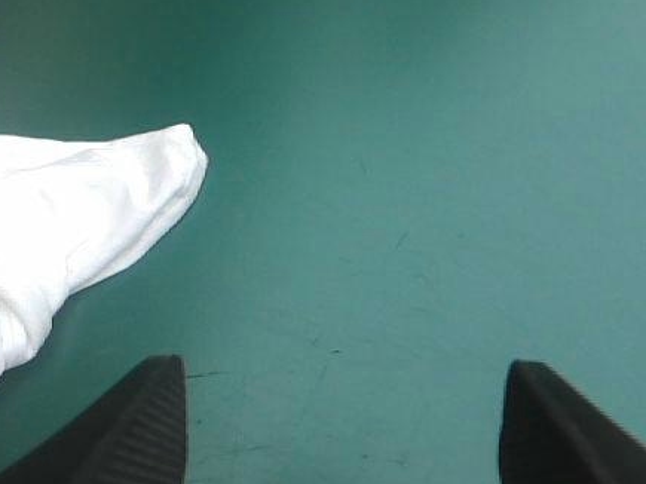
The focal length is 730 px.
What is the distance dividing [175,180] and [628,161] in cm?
29.2

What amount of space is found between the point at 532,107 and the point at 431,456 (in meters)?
0.240

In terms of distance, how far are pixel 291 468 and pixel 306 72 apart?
253mm

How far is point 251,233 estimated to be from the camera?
44.4 cm

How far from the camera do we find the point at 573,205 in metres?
0.464

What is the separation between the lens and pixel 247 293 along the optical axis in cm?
43.0

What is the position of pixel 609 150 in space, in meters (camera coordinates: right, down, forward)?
(0.189, -0.060, 0.481)

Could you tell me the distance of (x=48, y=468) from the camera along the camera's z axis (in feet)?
0.280

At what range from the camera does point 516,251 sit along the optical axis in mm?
450

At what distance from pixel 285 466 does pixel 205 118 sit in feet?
0.726

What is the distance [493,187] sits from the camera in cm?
46.6

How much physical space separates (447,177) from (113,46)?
23.8 centimetres

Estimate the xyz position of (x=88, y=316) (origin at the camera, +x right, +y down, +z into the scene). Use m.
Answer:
(-0.132, 0.042, 0.420)

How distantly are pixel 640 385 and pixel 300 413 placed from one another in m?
0.195

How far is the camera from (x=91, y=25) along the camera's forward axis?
494 mm

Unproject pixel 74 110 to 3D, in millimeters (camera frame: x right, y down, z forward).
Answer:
(-157, -84, 469)

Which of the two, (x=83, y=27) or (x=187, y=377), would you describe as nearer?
(x=187, y=377)

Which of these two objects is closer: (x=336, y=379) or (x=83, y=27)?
(x=336, y=379)

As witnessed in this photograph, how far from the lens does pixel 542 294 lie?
1.444ft

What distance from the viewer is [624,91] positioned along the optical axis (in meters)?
0.499
